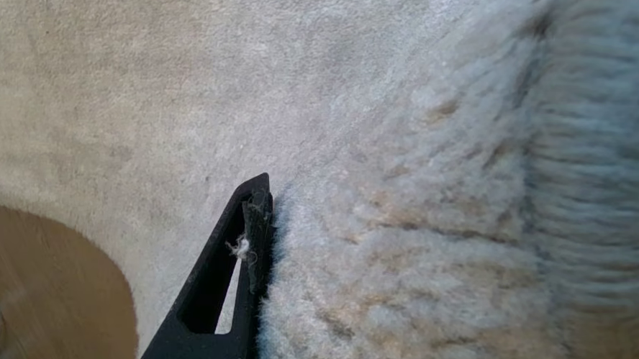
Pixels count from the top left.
Taking depth into account, the spot at 317,76 and the spot at 374,14 are 6 centimetres apart.
Of the spot at 374,14 and the spot at 173,52, the more distant from the viewpoint is the spot at 173,52.
Behind the spot at 317,76, at a greater camera distance, sits the spot at 91,28, by 7 centimetres.
From where the picture was taken, the spot at 152,233 is about 53 centimetres away.
Measured from the camera, the spot at 188,1 is 39 centimetres away.
From where the picture was taken, the spot at 135,232 is about 55 centimetres away.
